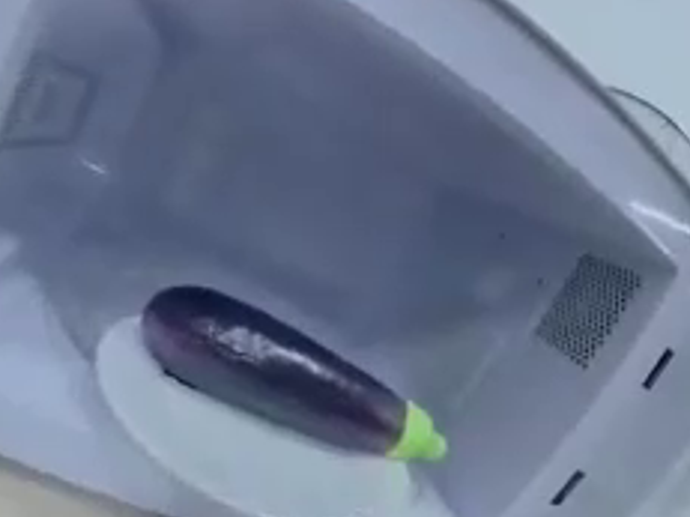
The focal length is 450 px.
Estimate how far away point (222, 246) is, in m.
0.41
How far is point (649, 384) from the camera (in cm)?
19.6
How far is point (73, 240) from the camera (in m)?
0.30
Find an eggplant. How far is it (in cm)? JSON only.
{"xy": [270, 369], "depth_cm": 18.7}
